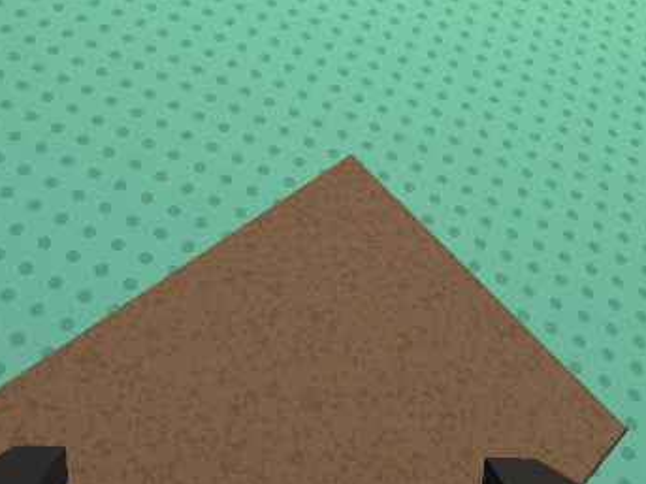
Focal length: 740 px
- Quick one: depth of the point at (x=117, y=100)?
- It's about 8.6 inches away.
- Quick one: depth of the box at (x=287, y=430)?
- It's about 5.0 inches away.
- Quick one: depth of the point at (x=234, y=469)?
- It's about 4.8 inches away.
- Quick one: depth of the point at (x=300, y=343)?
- It's about 5.4 inches away.
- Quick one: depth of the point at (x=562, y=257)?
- It's about 9.1 inches away.
